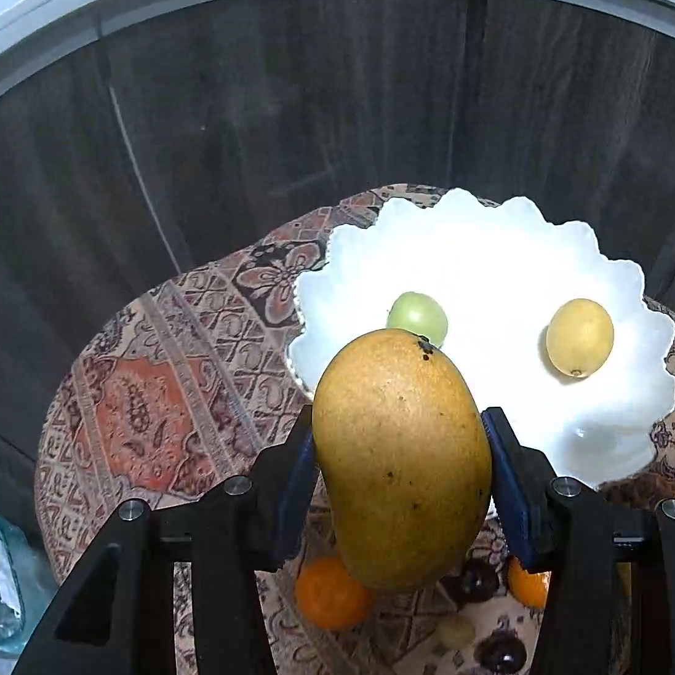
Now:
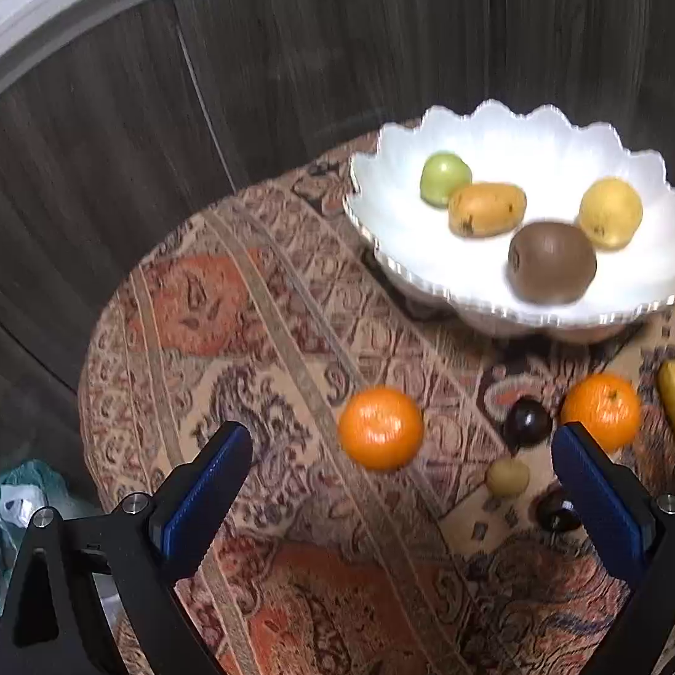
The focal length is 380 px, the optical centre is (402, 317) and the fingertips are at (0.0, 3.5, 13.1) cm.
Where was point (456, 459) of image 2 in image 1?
[407, 612]
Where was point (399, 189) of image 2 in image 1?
[349, 303]
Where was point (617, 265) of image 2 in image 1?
[582, 392]
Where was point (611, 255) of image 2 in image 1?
[579, 383]
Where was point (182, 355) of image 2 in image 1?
[132, 485]
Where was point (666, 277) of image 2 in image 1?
[632, 420]
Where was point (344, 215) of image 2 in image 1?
[289, 327]
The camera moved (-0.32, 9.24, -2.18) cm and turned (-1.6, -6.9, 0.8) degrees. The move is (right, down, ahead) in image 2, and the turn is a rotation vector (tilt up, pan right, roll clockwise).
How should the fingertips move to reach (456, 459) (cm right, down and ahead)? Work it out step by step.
Match in image 1: (407, 612)
Lens distortion: too large to triangulate
Depth by eye ≈ 20.2 cm
Right of the camera ≈ 3.1 cm
Down from the camera ≈ 8.0 cm
From the fingertips = (right, down, depth) − fingertips = (3.1, 8.0, 20.2) − (0.0, 3.5, 13.1) = (3.1, 4.5, 7.1) cm
Between the fingers? no
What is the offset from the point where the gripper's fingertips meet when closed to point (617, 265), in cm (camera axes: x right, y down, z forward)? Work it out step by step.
Match in image 1: (582, 392)
Lens distortion: too large to triangulate
Depth by eye ≈ 27.1 cm
Right of the camera ≈ 17.5 cm
Down from the camera ≈ -4.2 cm
From the fingertips = (right, down, depth) − fingertips = (17.5, -4.2, 27.1) − (0.0, 3.5, 13.1) = (17.5, -7.7, 14.0) cm
Between the fingers? no
